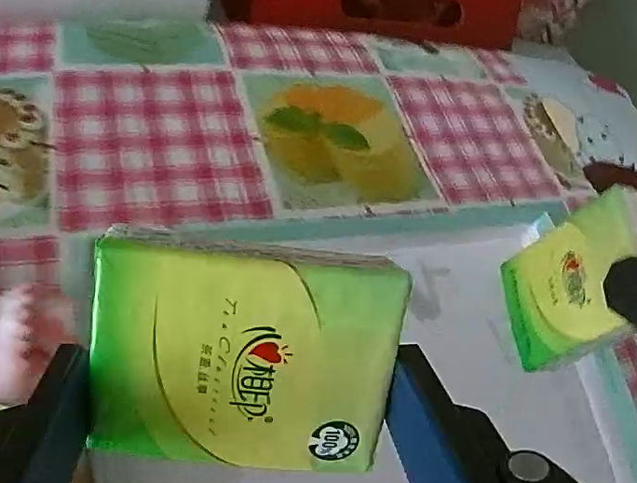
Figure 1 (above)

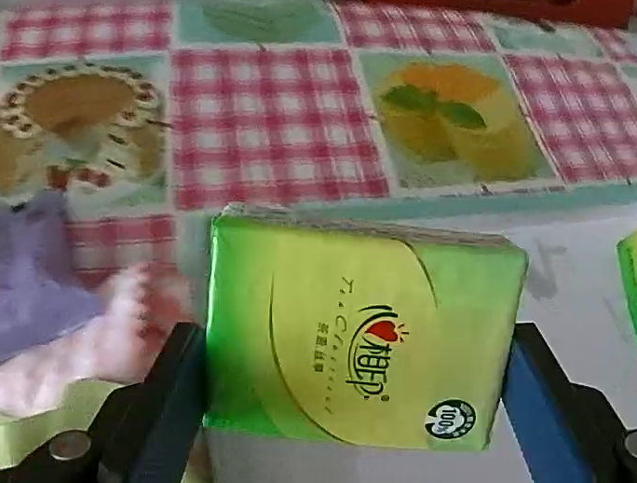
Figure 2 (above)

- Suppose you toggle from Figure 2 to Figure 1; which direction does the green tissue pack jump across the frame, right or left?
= left
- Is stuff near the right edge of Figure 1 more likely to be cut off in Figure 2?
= yes
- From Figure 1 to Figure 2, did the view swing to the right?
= no
